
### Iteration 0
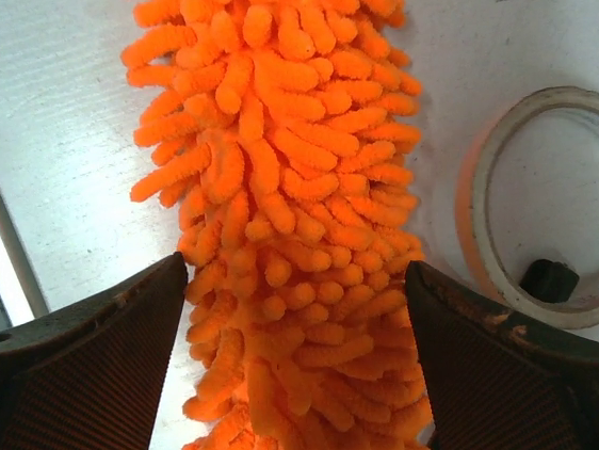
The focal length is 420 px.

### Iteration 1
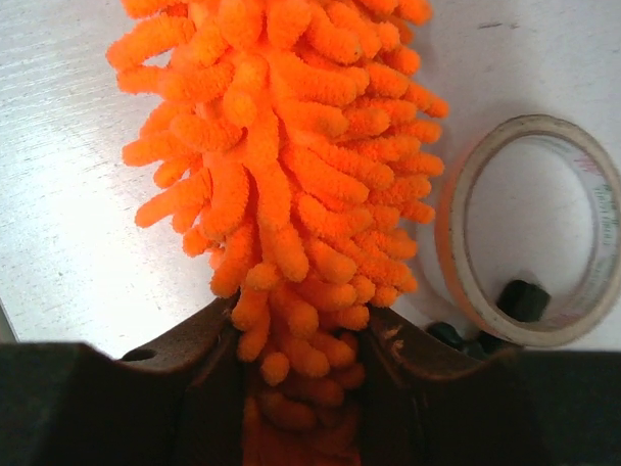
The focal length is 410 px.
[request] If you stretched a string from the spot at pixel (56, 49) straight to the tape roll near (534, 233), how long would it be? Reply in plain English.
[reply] roughly 202 millimetres
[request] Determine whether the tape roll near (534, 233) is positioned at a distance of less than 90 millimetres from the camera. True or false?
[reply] false
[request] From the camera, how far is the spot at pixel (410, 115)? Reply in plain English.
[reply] The camera is 117 millimetres from the spot at pixel (410, 115).
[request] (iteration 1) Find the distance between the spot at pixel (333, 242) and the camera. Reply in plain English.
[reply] The spot at pixel (333, 242) sits about 109 millimetres away.
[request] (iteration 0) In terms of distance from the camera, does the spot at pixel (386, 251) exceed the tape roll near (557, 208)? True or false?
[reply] false
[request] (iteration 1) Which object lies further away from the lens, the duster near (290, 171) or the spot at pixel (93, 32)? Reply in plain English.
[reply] Farther: the spot at pixel (93, 32)
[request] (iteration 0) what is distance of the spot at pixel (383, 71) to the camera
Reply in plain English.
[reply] That's 129 millimetres.
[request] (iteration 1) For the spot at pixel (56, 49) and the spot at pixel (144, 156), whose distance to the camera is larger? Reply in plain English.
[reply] That's the spot at pixel (56, 49).
